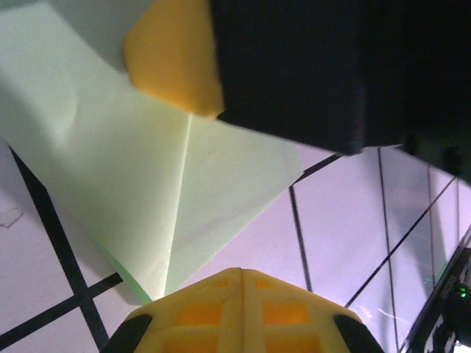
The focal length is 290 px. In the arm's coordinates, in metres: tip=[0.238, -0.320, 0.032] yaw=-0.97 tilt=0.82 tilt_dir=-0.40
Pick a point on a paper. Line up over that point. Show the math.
Paper: at (157, 180)
Where the gripper would land: (194, 263)
Gap right in the image ≈ -0.015 m
Gap up in the image ≈ 0.033 m
Image right, in the arm's axes = (cos(yaw), sin(yaw)) = (cos(-0.97), sin(-0.97)) = (0.565, -0.825)
Image up, in the arm's axes = (-sin(yaw), cos(yaw)) = (0.825, 0.565)
Move = gap right × image right + gap up × image up = -0.015 × (0.565, -0.825) + 0.033 × (0.825, 0.565) = (0.019, 0.031) m
Goal = tip + move = (0.238, -0.320) + (0.019, 0.031) = (0.257, -0.289) m
Distance to move = √(0.019² + 0.031²) = 0.036 m
Lined up before moving (within 0.02 m)? 0.036 ≥ 0.02, so no
